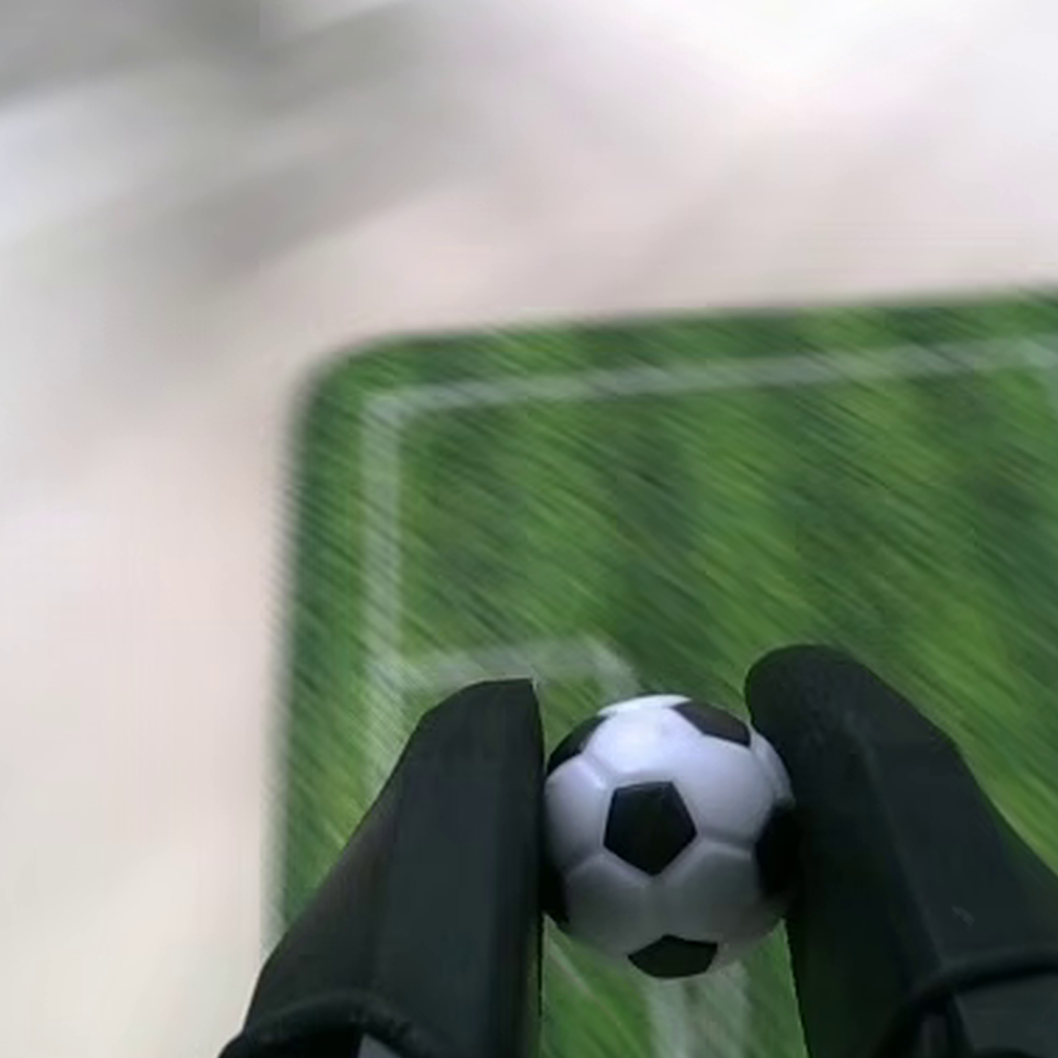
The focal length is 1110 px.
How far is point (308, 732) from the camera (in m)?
0.142
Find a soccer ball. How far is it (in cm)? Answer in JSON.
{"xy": [657, 833], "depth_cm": 8.1}
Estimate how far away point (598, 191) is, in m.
0.209
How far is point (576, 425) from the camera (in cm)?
17.3
